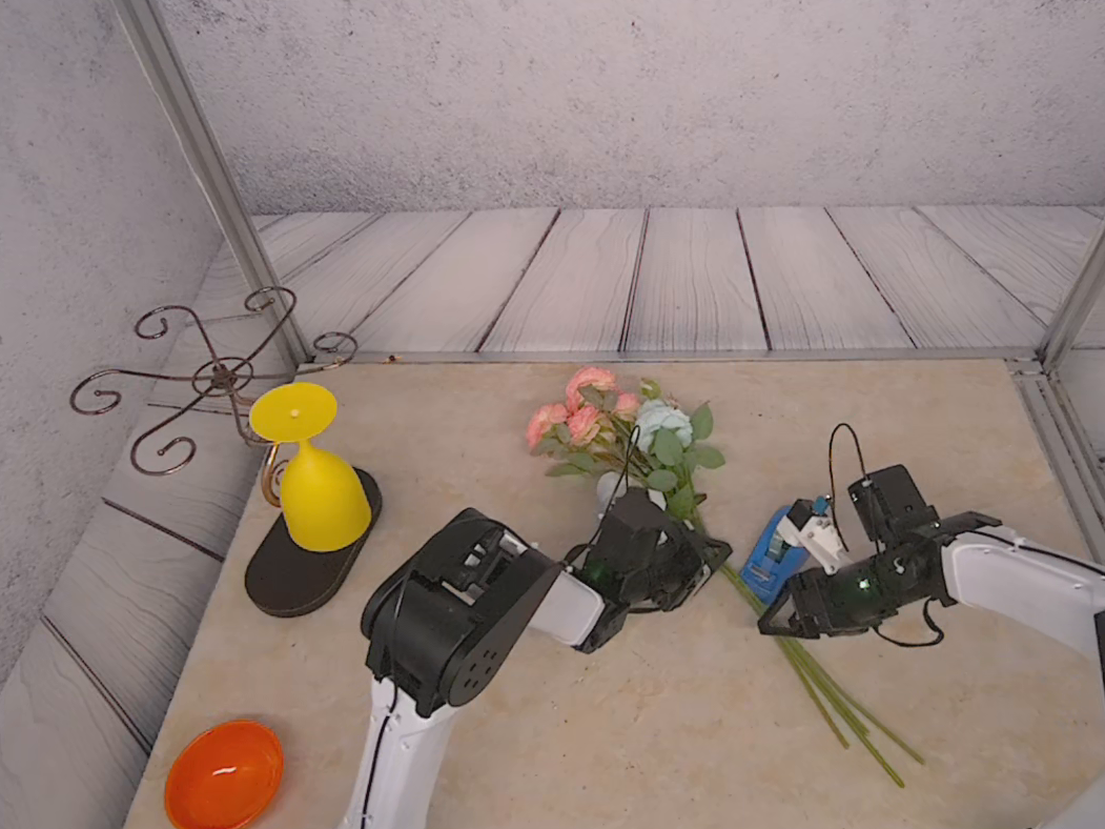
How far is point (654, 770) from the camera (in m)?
0.843
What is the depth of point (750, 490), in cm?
107.4
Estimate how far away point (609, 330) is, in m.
1.241
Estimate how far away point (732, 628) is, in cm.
94.0
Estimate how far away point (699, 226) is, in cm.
110.7
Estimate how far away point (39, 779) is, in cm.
71.9
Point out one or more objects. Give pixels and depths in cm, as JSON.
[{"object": "curly metal wire stand", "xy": [230, 377], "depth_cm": 78.3}, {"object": "yellow plastic goblet", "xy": [325, 506], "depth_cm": 78.1}, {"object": "black oval tray", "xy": [262, 561], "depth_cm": 99.2}, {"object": "orange plastic bowl", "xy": [226, 777], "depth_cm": 81.5}]
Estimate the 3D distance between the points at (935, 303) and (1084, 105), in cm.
33.1
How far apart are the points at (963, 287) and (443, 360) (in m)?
0.808
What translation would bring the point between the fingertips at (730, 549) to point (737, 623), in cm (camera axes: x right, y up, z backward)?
0.3, -7.9, 4.7
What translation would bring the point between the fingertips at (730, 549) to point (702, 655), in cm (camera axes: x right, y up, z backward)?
-3.9, -11.5, 5.7
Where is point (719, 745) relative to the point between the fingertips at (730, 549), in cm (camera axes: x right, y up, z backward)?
-2.7, -19.0, 12.9
